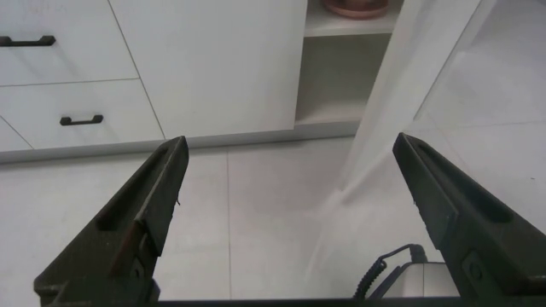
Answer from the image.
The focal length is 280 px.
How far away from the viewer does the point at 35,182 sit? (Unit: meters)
0.862
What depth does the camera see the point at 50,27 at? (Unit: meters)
0.555
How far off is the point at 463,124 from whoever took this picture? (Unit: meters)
1.121
